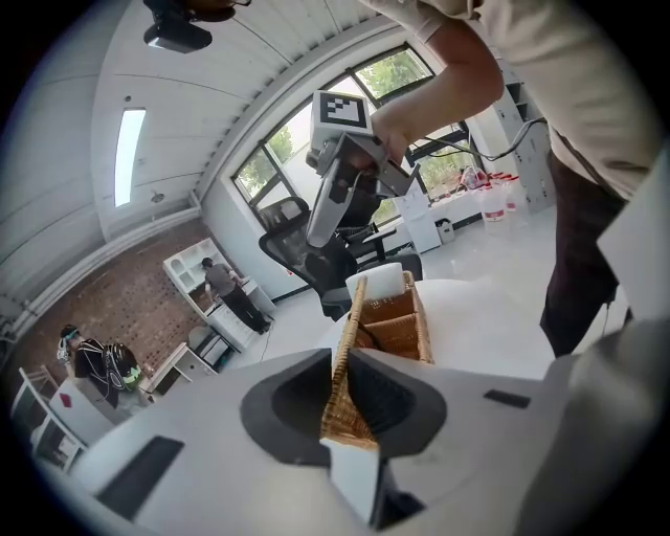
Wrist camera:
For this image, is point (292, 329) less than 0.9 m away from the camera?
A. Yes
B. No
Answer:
B.
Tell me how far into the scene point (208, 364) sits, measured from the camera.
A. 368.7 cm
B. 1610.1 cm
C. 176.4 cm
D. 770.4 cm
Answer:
C.
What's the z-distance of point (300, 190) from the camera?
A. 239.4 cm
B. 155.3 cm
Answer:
A.
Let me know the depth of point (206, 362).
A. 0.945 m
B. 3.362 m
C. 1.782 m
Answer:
C.
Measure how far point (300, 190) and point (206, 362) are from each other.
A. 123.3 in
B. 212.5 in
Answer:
A.
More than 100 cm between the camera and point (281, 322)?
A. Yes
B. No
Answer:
A.
